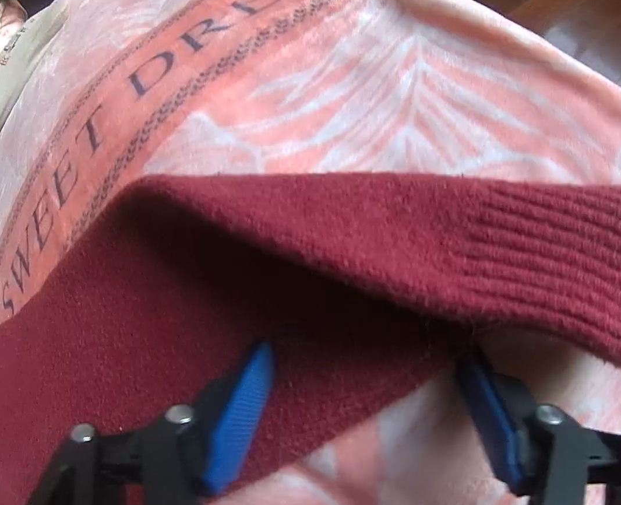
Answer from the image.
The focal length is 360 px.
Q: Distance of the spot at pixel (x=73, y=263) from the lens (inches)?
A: 5.9
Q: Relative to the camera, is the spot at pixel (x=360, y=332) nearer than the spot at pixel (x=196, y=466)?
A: no
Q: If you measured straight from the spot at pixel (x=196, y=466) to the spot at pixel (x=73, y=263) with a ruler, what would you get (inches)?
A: 5.2
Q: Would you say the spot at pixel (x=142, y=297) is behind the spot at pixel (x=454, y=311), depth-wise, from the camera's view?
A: yes
